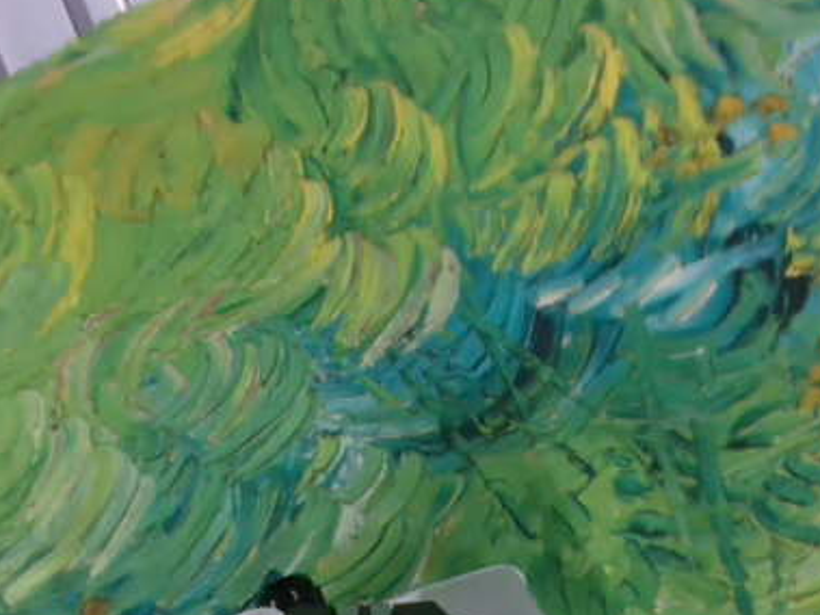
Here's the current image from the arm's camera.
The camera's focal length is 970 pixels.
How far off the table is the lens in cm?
About 39.2 centimetres.
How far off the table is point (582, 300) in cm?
About 0.0 centimetres.
